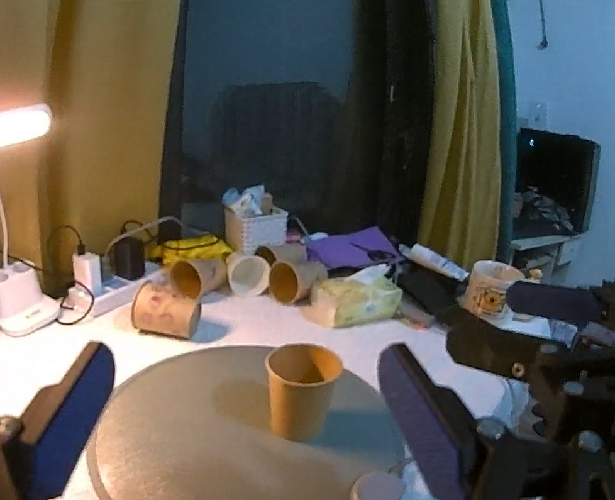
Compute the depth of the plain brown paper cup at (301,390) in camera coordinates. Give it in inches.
12.2 in

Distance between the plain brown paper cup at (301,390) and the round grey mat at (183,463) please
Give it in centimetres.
12.9 cm

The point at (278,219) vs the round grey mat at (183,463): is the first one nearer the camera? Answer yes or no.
No

